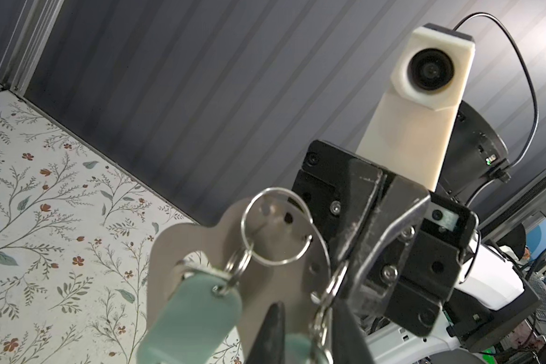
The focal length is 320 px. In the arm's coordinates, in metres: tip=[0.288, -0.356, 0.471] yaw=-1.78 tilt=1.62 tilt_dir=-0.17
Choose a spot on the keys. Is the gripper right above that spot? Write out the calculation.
Keys: at (189, 330)
Going straight down, the gripper lands at: (298, 327)
Gap right in the image ≈ -0.026 m
Gap up in the image ≈ -0.001 m
Image right, in the arm's axes = (cos(yaw), sin(yaw)) = (cos(-1.78), sin(-1.78)) = (-0.208, -0.978)
Image up, in the arm's axes = (-sin(yaw), cos(yaw)) = (0.978, -0.208)
Move = gap right × image right + gap up × image up = -0.026 × (-0.208, -0.978) + (-0.001) × (0.978, -0.208) = (0.004, 0.026) m
Target = tip + move = (0.288, -0.356) + (0.004, 0.026) = (0.292, -0.330) m
Distance to move = √(0.004² + 0.026²) = 0.026 m
Lined up (within 0.02 m)? 0.026 ≥ 0.02, so no
